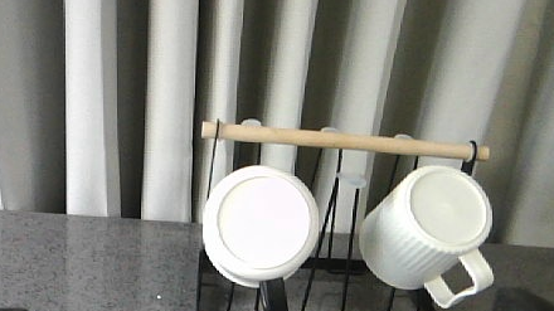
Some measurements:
If a printed copy of the photo were rotated by 180 degrees twice, where would the cup be, left or right? Answer in JSON.
Answer:
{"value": "right"}
If the left half of the photo were blacked out, could you still see the cup? Answer in JSON.
Answer:
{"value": "yes"}
